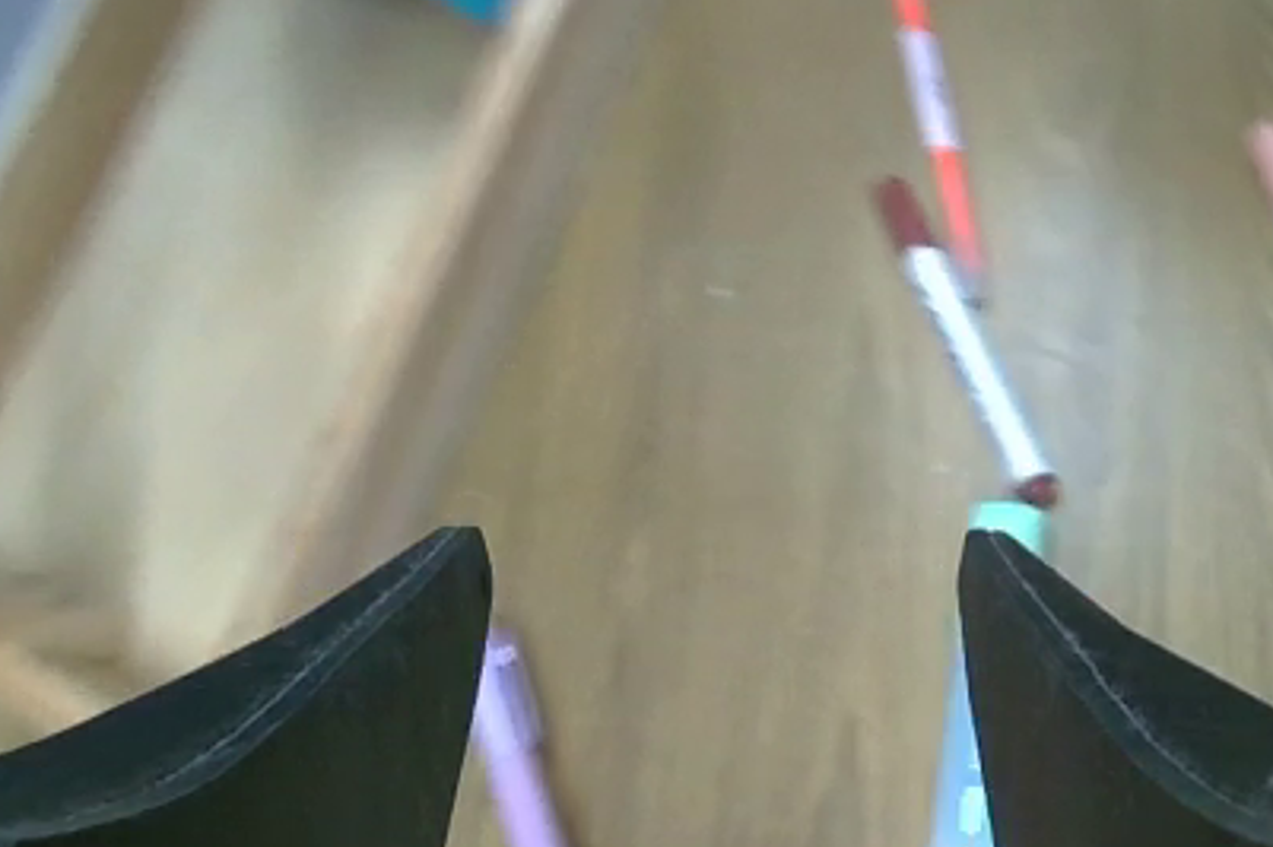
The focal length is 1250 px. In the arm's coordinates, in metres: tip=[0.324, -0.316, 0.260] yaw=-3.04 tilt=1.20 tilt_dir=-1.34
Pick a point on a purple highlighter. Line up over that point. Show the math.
Purple highlighter: at (506, 712)
Going straight down, the gripper lands at: (1010, 700)
Offset right in the picture ≈ -0.158 m
Offset up in the picture ≈ -0.001 m
Picture right, in the arm's axes = (cos(yaw), sin(yaw)) = (cos(-3.04), sin(-3.04)) = (-0.995, -0.101)
Picture up, in the arm's axes = (-sin(yaw), cos(yaw)) = (0.101, -0.995)
Move = offset right × picture right + offset up × picture up = -0.158 × (-0.995, -0.101) + (-0.001) × (0.101, -0.995) = (0.157, 0.017) m
Goal = tip + move = (0.324, -0.316) + (0.157, 0.017) = (0.481, -0.299) m
Distance to move = √(0.157² + 0.017²) = 0.158 m
Lined up before moving (within 0.02 m)? 0.158 ≥ 0.02, so no
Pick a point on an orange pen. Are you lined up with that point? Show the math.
Orange pen: at (909, 4)
Going straight down, the gripper lands at: (1010, 700)
Offset right in the picture ≈ -0.020 m
Offset up in the picture ≈ 0.244 m
Picture right, in the arm's axes = (cos(yaw), sin(yaw)) = (cos(-3.04), sin(-3.04)) = (-0.995, -0.101)
Picture up, in the arm's axes = (-sin(yaw), cos(yaw)) = (0.101, -0.995)
Move = offset right × picture right + offset up × picture up = -0.020 × (-0.995, -0.101) + 0.244 × (0.101, -0.995) = (0.045, -0.241) m
Goal = tip + move = (0.324, -0.316) + (0.045, -0.241) = (0.369, -0.557) m
Distance to move = √(0.045² + (-0.241)²) = 0.245 m
Lined up (within 0.02 m)? 0.245 ≥ 0.02, so no
